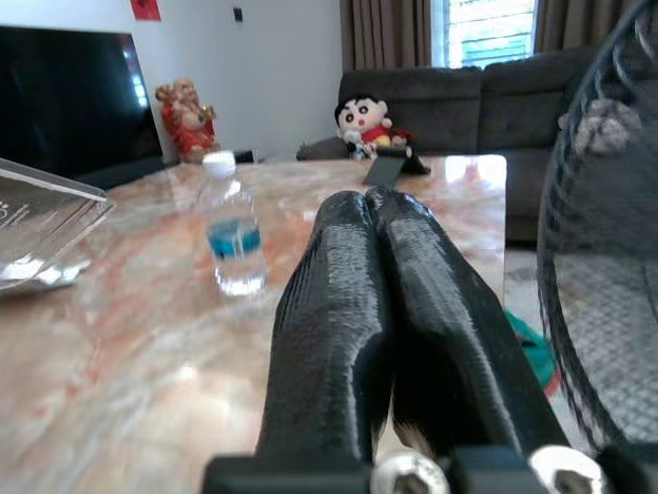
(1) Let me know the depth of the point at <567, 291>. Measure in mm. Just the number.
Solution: 225
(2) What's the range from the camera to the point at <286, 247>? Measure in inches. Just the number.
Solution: 20.6
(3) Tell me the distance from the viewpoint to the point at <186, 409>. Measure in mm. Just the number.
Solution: 284
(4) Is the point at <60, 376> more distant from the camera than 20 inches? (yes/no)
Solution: no
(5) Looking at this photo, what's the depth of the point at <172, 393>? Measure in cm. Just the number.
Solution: 30.0
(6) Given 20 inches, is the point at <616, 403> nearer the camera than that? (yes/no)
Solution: yes
